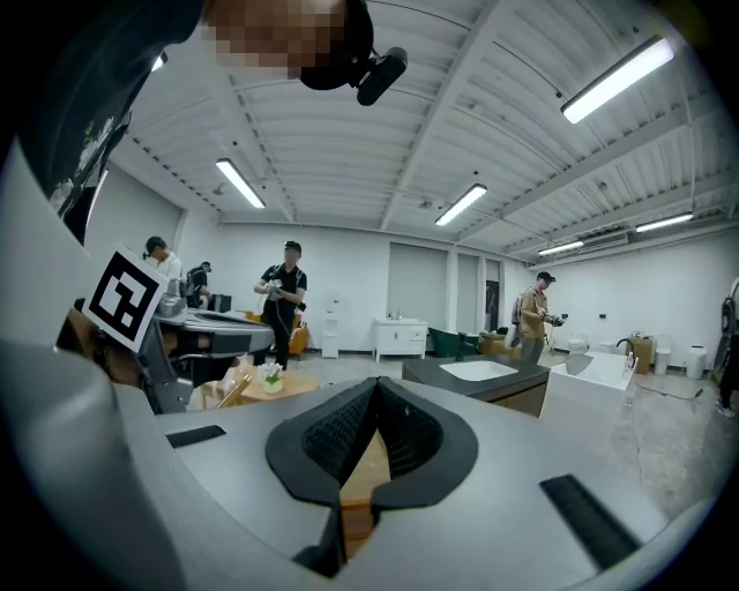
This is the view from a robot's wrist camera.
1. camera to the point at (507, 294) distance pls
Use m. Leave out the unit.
4.17
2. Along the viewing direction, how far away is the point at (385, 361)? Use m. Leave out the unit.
3.14
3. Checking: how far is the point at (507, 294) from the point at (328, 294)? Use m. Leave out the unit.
4.61
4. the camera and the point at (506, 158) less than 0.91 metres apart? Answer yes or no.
No.
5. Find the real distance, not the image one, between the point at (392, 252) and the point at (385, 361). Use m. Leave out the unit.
2.31
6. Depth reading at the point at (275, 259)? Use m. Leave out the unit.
3.29
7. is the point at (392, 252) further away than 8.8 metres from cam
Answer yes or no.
No.
